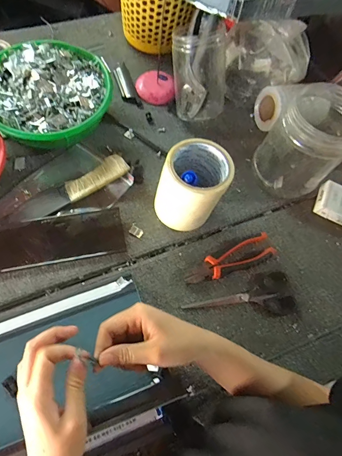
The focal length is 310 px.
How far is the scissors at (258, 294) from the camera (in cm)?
46.0
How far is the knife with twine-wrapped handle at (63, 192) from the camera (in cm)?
50.6
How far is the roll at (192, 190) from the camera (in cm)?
46.2
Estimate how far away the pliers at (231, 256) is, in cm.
46.8
